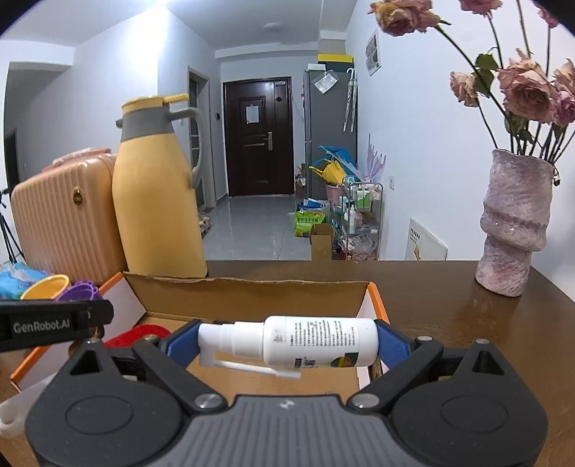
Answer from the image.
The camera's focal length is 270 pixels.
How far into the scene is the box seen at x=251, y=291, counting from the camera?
12.0 in from the camera.

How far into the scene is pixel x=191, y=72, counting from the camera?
104.8 in from the camera.

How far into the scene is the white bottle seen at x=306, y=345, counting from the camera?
4.6 in from the camera.

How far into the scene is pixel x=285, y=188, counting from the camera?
173.1 in from the camera.

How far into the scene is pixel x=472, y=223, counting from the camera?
30.1 in from the camera.

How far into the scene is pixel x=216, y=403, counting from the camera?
2.1 in from the camera.

